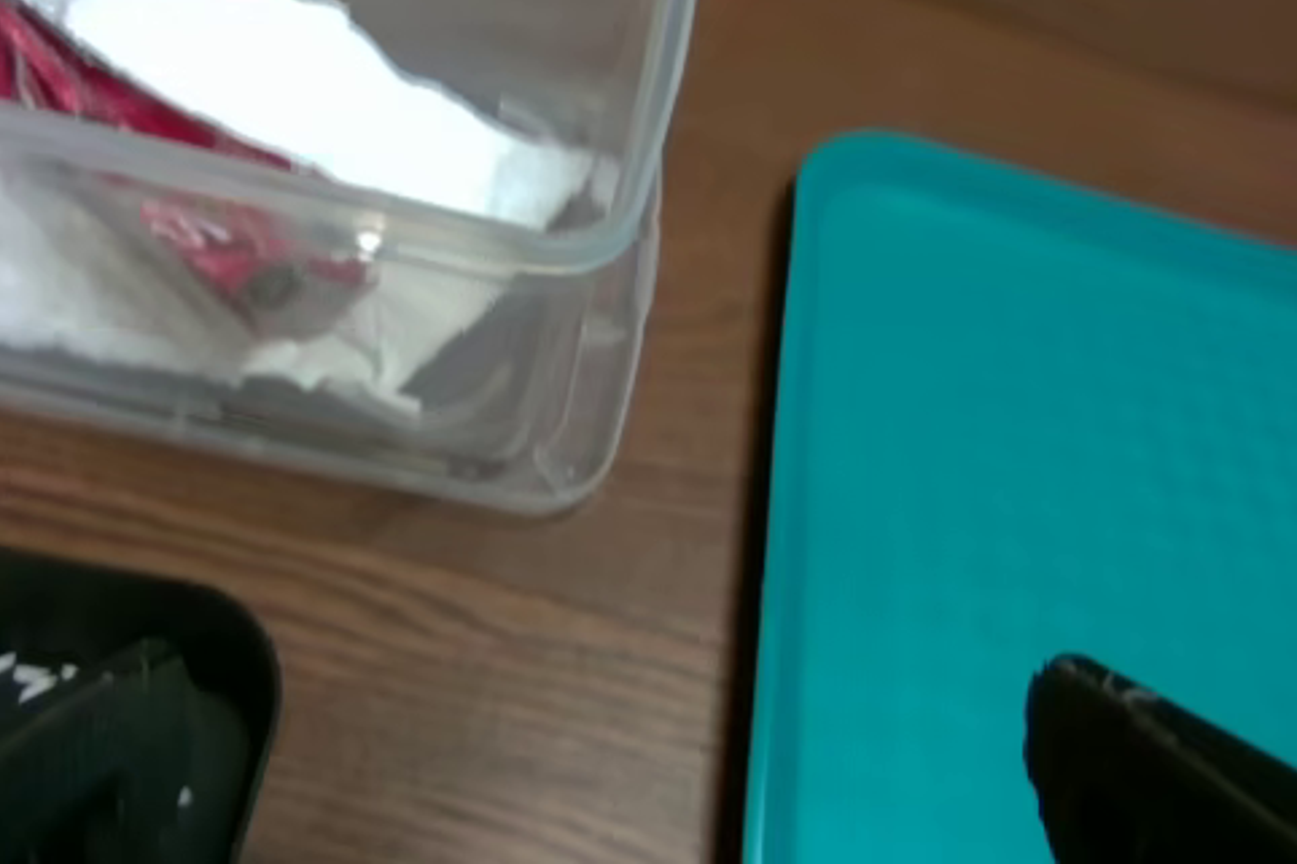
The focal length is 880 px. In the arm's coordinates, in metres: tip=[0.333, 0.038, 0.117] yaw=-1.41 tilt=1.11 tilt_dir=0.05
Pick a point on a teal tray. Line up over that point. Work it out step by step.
Teal tray: at (1126, 461)
Where the gripper would land: (495, 860)
Gap right in the picture ~ 0.204 m
Gap up in the picture ~ 0.127 m
Picture right, in the arm's axes = (cos(yaw), sin(yaw)) = (cos(-1.41), sin(-1.41)) = (0.160, -0.987)
Picture up, in the arm's axes = (-sin(yaw), cos(yaw)) = (0.987, 0.160)
Move = gap right * picture right + gap up * picture up = 0.204 * (0.160, -0.987) + 0.127 * (0.987, 0.160) = (0.158, -0.181) m
Target = tip + move = (0.333, 0.038) + (0.158, -0.181) = (0.491, -0.143) m
Distance to move = sqrt(0.158**2 + (-0.181)**2) = 0.240 m
Lined up already (within 0.02 m)? 0.240 >= 0.02, so no
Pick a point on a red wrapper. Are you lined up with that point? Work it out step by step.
Red wrapper: at (286, 283)
Where the gripper would land: (495, 860)
Gap right in the picture ~ -0.064 m
Gap up in the picture ~ 0.109 m
Picture right, in the arm's axes = (cos(yaw), sin(yaw)) = (cos(-1.41), sin(-1.41)) = (0.160, -0.987)
Picture up, in the arm's axes = (-sin(yaw), cos(yaw)) = (0.987, 0.160)
Move = gap right * picture right + gap up * picture up = -0.064 * (0.160, -0.987) + 0.109 * (0.987, 0.160) = (0.097, 0.081) m
Target = tip + move = (0.333, 0.038) + (0.097, 0.081) = (0.430, 0.119) m
Distance to move = sqrt(0.097**2 + 0.081**2) = 0.126 m
Lined up (within 0.02 m)? 0.126 >= 0.02, so no
